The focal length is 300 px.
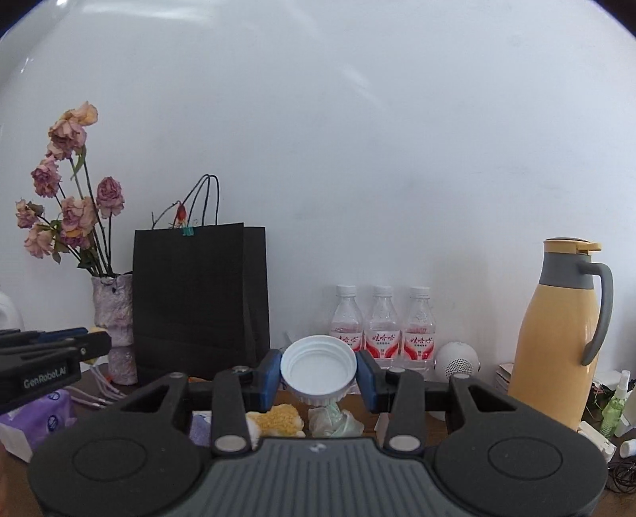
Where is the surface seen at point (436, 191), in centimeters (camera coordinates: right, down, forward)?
(21.2, -12.4, 49.5)

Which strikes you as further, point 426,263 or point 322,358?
point 426,263

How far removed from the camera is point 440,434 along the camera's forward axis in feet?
1.153

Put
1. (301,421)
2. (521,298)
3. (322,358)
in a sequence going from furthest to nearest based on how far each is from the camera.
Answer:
(521,298)
(301,421)
(322,358)

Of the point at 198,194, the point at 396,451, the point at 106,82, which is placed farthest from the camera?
the point at 106,82

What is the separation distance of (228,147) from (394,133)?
0.326 metres

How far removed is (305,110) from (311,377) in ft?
1.748

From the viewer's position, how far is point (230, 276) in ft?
1.436

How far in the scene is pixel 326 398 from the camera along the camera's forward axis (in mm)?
121

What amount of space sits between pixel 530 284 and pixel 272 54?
28.36 inches

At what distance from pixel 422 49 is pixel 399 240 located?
0.432 metres

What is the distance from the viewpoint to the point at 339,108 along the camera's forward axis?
521mm

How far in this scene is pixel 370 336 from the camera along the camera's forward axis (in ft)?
1.524

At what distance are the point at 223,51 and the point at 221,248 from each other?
0.507m

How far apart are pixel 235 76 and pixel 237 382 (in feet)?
2.199

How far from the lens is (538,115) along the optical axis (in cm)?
45.2

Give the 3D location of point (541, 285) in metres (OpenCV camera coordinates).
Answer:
(0.311, 0.029, 0.325)

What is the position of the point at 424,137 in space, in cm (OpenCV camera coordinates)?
(19.6, -23.0, 49.7)

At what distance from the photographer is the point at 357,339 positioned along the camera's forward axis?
470mm

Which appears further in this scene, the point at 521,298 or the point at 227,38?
the point at 227,38

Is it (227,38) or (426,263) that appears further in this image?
(227,38)

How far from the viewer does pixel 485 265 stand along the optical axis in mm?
481

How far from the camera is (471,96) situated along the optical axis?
1.569ft
